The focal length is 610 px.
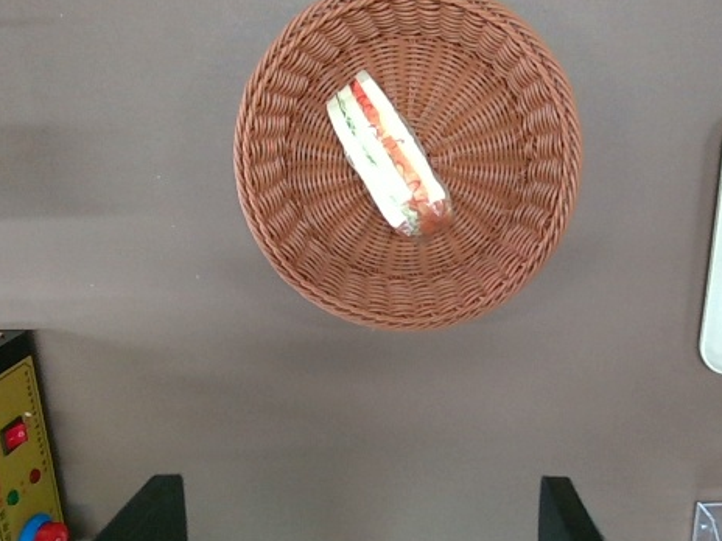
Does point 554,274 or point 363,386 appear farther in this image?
point 363,386

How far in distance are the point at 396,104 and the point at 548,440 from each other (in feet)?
1.245

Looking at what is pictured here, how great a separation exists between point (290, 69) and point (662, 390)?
0.483m

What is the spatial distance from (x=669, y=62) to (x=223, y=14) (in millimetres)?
399

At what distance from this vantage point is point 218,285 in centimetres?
60.5

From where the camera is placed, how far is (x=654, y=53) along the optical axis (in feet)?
1.729

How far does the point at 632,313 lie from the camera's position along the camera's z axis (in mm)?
585

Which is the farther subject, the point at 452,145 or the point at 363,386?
the point at 363,386

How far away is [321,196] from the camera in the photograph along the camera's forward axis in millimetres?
566

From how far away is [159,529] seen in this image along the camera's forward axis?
0.447 ft

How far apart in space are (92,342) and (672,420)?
0.608 metres

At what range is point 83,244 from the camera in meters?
0.603

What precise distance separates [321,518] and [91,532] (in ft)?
0.840

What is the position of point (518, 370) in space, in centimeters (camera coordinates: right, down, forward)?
(16.3, 10.4, 60.7)

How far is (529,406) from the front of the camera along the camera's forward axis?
61.6 centimetres

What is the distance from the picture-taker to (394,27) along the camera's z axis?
0.519 metres

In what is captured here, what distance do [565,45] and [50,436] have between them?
0.644 metres

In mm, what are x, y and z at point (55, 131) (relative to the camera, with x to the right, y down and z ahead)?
(-277, -126, 578)

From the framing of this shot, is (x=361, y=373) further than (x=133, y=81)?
Yes

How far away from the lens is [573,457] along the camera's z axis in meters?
0.628

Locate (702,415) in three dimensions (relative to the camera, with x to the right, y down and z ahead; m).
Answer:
(0.364, 0.155, 0.607)

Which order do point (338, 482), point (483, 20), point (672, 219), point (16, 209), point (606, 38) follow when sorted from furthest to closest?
1. point (338, 482)
2. point (16, 209)
3. point (672, 219)
4. point (606, 38)
5. point (483, 20)

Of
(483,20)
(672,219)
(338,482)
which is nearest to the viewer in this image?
(483,20)
